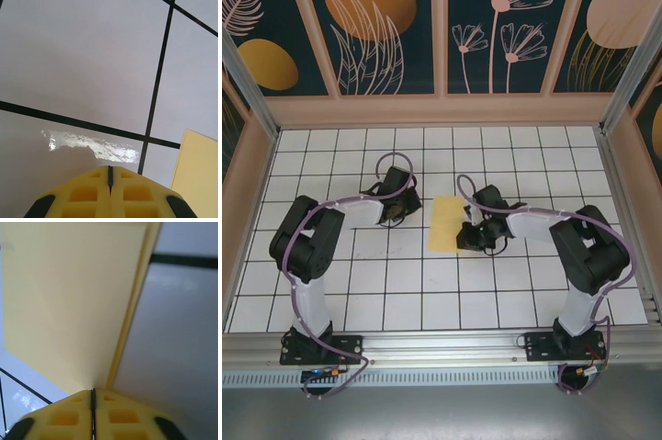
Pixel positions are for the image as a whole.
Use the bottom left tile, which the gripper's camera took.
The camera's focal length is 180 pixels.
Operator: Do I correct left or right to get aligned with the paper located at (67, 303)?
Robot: left
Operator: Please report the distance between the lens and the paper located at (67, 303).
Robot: about 3.7 inches
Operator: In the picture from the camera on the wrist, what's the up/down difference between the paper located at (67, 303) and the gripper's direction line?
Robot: 1.7 inches up
